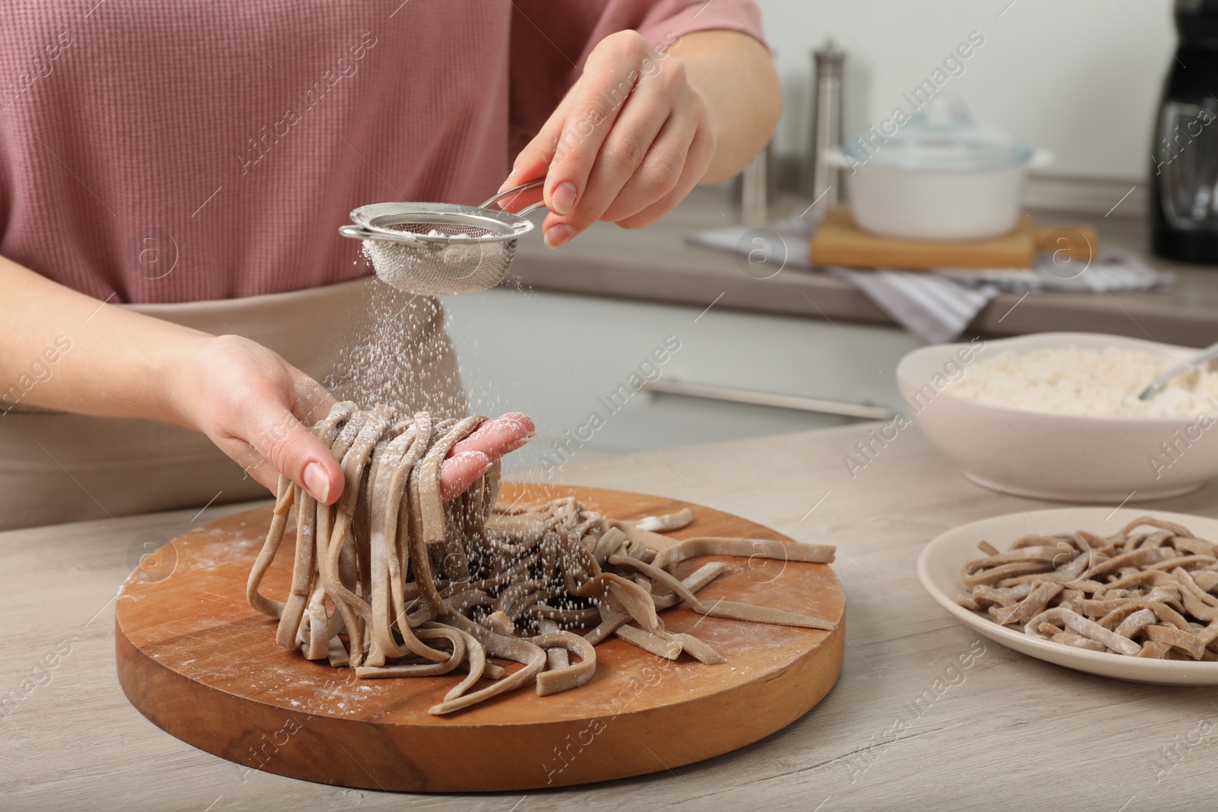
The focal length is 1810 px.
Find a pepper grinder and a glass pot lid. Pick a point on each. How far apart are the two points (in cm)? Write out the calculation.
Pepper grinder: pixel (826, 127), depth ≈ 218.6 cm
Glass pot lid: pixel (938, 140), depth ≈ 188.8 cm
Gap across the image ≈ 10.1 cm
Depth gap = 218.6 - 188.8 = 29.8 cm
Straight-line distance = sqrt(gap across the image^2 + depth gap^2) = sqrt(10.1^2 + 29.8^2) = 31.5 cm
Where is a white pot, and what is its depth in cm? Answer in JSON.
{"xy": [933, 199], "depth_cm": 189.0}
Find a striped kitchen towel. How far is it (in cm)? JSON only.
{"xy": [978, 286], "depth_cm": 185.3}
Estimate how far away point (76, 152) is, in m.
1.321
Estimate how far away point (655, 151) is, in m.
1.226
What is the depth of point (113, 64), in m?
1.307
